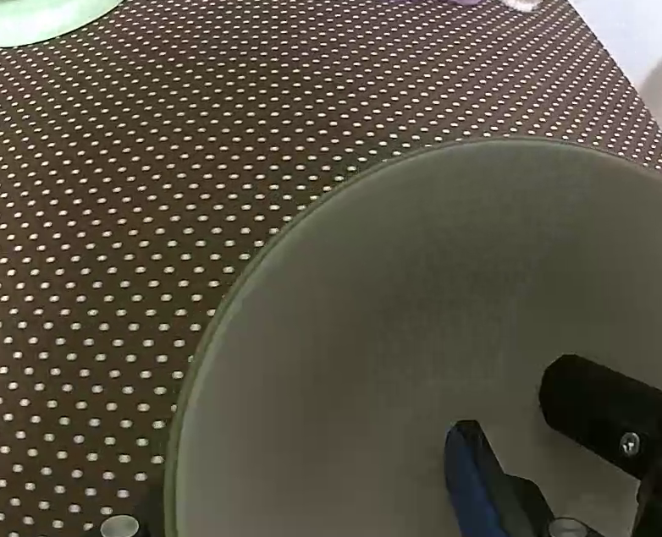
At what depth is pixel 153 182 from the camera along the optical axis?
302 mm

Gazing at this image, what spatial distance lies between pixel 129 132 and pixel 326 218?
285 millimetres

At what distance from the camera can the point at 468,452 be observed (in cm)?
10.1

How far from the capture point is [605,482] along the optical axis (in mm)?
113

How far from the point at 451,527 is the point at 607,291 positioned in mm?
66

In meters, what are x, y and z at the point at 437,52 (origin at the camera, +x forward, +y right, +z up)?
(0.415, 0.090, 0.187)

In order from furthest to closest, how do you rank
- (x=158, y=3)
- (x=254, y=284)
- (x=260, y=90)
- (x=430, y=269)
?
(x=158, y=3) → (x=260, y=90) → (x=430, y=269) → (x=254, y=284)

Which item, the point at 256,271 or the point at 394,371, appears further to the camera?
the point at 394,371

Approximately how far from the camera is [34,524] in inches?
7.51

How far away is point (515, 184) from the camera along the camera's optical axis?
3.90 inches

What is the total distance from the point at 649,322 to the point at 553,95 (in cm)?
36.4

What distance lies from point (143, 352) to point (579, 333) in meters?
0.203

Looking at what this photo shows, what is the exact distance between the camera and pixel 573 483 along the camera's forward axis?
0.115 m

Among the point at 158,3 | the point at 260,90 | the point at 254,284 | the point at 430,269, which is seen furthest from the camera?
the point at 158,3

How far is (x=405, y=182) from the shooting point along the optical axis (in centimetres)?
9.3

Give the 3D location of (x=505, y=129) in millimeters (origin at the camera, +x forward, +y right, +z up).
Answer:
(369, 131, 106)

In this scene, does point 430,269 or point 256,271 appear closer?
point 256,271

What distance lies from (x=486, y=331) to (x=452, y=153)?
0.145ft

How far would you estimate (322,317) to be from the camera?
0.306 feet

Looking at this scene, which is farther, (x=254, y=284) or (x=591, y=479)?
(x=591, y=479)

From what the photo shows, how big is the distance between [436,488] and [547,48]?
0.477m

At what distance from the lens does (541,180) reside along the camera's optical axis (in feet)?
0.323

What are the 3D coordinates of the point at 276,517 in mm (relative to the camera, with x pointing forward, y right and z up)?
(82, -10, -43)
